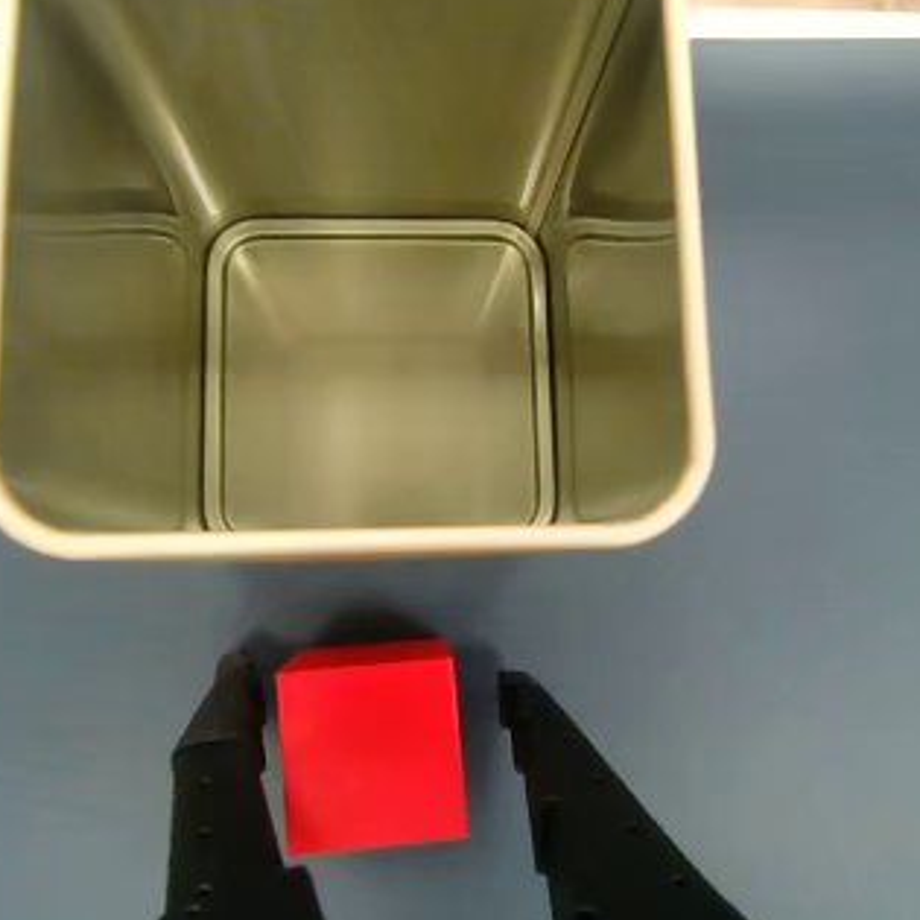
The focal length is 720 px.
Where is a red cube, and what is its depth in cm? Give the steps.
Location: (372, 743)
Endpoints: (278, 755), (462, 743)
Size in the image = √((462 − 278)² + (755 − 743)²) = 184 px
Actual size ≈ 3.3 cm
Depth = focal length × actual size ÷ size in the image = 720 × 3.3 ÷ 184 = 12.9 cm
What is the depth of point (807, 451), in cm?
17.5
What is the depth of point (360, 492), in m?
0.16
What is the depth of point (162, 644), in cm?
16.2
